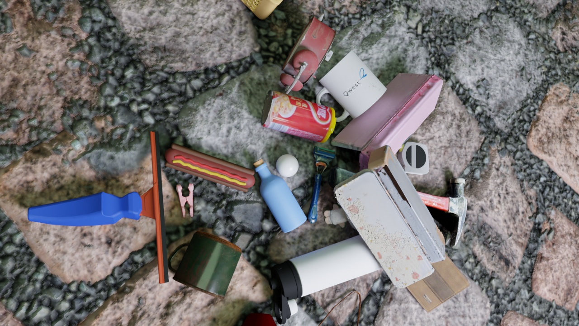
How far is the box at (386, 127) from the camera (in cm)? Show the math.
Opposite edges: (442, 81), (360, 167)
Physical span parallel to the image plane ≈ 23.2 cm
Span in pixels = sqrt((442 - 360)^2 + (167 - 81)^2) = 119 px
Focal length ≈ 420 px
Distance = focal length * physical span / span in pixels = 420 * 23.2 / 119 = 81.9 cm
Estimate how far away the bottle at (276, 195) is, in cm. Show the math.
Opposite edges: (257, 161), (297, 228)
Physical span parallel to the image plane ≈ 13.5 cm
Span in pixels = sqrt((297 - 257)^2 + (228 - 161)^2) = 78 px
Distance = focal length * physical span / span in pixels = 420 * 13.5 / 78 = 72.7 cm
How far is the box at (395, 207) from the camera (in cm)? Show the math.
Opposite edges: (361, 170), (428, 276)
Physical span parallel to the image plane ≈ 21.2 cm
Span in pixels = sqrt((428 - 361)^2 + (276 - 170)^2) = 125 px
Distance = focal length * physical span / span in pixels = 420 * 21.2 / 125 = 71.2 cm
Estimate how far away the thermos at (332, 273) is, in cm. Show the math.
Opposite edges: (272, 301), (368, 247)
Physical span parallel to the image plane ≈ 19.1 cm
Span in pixels = sqrt((368 - 272)^2 + (301 - 247)^2) = 110 px
Distance = focal length * physical span / span in pixels = 420 * 19.1 / 110 = 72.9 cm
